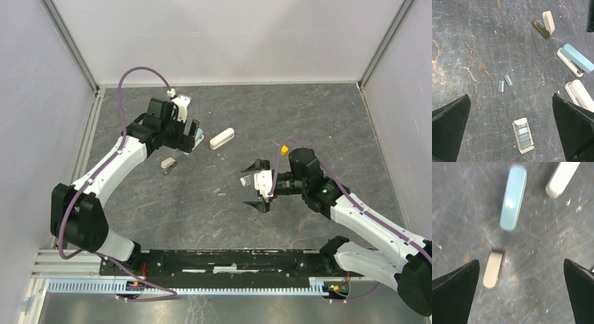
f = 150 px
left or right of the gripper, the teal stapler at x=513, y=197?
left

